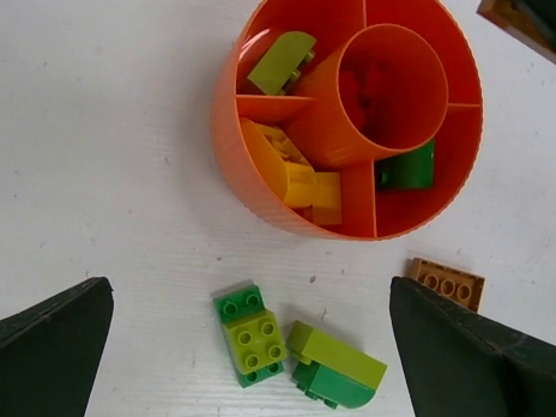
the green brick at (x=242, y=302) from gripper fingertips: 6.6 inches
